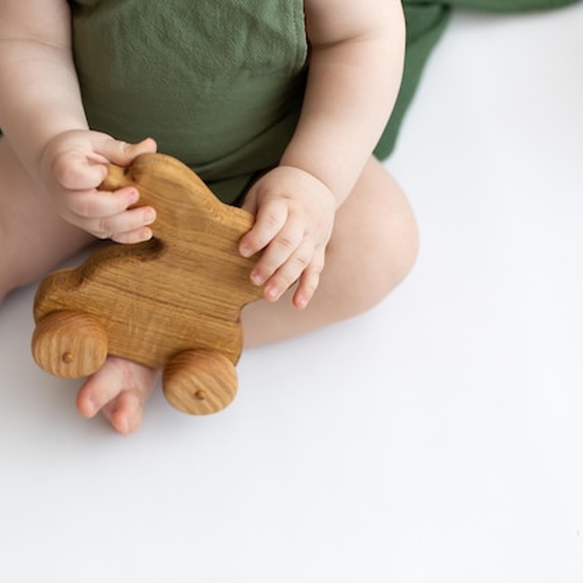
Hey, how wide's the wooden toy located at <155, 294> (inches)? Leave out the unit.
5.1
Is the breadth of the wooden wheel located at <70, 344> smaller than 0.8 in? (Y/N)
N.
From where this photo was taken, how far away is the wooden toy located at <155, 294> (inches)? Leave out the unit.
35.4
